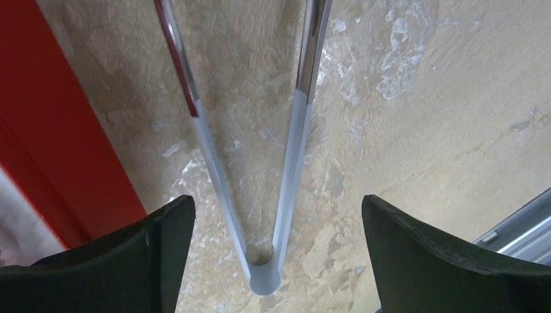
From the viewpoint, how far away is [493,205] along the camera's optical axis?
0.239 metres

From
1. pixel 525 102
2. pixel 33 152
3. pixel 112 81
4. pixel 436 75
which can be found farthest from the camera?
pixel 525 102

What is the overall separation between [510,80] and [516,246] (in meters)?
0.161

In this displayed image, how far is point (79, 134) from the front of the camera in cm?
13.0

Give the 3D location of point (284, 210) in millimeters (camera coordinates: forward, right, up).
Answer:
(199, 6, -34)

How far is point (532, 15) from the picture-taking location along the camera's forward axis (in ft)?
0.557

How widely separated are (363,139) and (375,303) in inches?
6.52

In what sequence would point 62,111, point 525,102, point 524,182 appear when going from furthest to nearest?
point 524,182
point 525,102
point 62,111

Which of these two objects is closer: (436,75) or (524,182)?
(436,75)

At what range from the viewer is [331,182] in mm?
197

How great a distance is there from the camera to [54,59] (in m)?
0.127

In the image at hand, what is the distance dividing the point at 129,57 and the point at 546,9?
216mm

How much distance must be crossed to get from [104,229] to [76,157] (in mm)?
31

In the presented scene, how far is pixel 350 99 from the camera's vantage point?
0.173m

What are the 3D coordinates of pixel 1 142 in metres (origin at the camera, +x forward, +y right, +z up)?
(0.090, -0.077, 0.004)

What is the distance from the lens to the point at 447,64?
0.571 feet

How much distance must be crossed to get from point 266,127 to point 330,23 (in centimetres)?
6.0

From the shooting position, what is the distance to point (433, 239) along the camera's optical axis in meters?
0.090

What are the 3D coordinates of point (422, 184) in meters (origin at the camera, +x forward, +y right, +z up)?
(0.214, 0.101, -0.019)

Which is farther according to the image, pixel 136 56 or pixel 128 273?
pixel 136 56

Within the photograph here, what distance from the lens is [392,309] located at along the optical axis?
0.109 metres

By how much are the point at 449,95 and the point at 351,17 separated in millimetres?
79

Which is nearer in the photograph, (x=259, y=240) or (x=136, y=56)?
(x=136, y=56)
